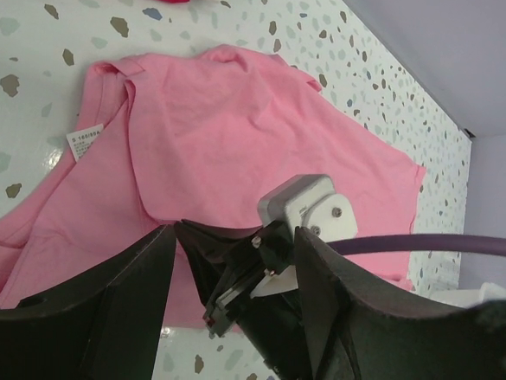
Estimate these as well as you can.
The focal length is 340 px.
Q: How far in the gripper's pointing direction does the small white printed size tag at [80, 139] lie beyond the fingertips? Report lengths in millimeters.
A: Around 126 mm forward.
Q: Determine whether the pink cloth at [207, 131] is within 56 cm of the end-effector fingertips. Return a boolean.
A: True
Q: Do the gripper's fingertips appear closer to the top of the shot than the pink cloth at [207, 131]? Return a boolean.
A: False.
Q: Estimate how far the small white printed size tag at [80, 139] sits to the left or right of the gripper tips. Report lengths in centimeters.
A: 13.3 cm to the left, more or less.
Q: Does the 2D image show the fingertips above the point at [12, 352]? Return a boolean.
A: True.
